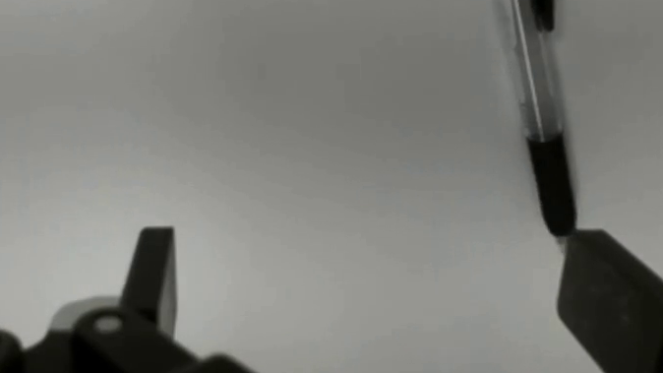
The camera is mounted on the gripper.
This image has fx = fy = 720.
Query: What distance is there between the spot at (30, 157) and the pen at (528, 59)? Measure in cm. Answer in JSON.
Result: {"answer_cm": 16.1}
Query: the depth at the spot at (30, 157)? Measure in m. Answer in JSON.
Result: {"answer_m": 0.228}
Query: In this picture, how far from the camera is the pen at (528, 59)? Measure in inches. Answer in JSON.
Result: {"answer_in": 9.0}
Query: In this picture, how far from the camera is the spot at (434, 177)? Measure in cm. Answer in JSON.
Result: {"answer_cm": 25.0}
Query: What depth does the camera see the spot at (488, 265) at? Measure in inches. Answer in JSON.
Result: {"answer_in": 10.8}
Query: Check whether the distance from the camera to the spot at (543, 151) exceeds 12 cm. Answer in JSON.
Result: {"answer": true}
